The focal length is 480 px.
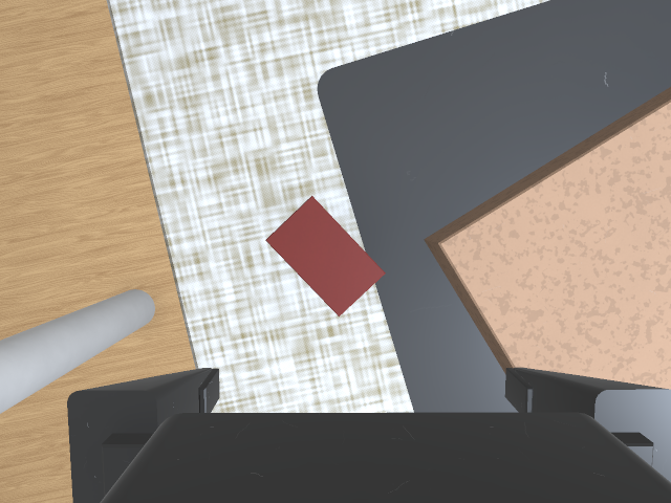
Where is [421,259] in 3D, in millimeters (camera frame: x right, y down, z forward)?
(39, 4, 218)

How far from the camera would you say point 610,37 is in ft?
0.69

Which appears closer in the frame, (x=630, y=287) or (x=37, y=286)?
(x=630, y=287)

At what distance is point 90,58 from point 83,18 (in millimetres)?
88

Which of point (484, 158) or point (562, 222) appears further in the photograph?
point (484, 158)

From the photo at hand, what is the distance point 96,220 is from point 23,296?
0.25 metres

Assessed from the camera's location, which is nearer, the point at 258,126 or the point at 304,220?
the point at 304,220

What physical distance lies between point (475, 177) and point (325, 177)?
6.7 centimetres

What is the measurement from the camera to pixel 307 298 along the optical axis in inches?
8.67

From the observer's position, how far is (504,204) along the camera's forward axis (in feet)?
0.61

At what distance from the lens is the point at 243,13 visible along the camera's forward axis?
0.689 ft

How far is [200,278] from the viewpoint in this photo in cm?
21.9

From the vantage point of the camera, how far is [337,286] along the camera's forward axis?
0.18 meters

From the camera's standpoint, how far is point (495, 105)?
21.3 centimetres

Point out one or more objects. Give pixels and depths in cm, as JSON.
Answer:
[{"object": "box", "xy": [577, 257], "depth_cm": 18.9}, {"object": "block", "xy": [325, 256], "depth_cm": 18.0}]

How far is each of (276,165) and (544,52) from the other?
0.421 ft

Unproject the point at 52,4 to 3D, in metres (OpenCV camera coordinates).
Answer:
(-0.631, -0.552, 1.074)

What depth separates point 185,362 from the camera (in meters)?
1.14
